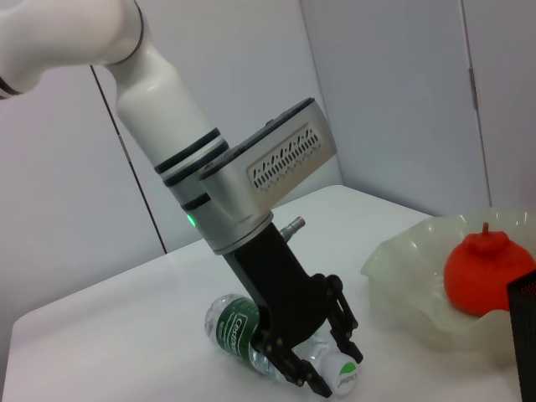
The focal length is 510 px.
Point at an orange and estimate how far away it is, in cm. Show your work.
Location: (483, 270)
Edge pixels: (460, 310), (508, 238)
Apparent size = sqrt((508 - 460)^2 + (310 - 238)^2) = 87 px
Physical size ≈ 8.3 cm
Depth = focal length * physical size / apparent size = 510 * 8.3 / 87 = 48.7 cm
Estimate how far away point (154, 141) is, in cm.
35.8
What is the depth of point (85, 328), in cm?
69.9
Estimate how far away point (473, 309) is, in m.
0.49
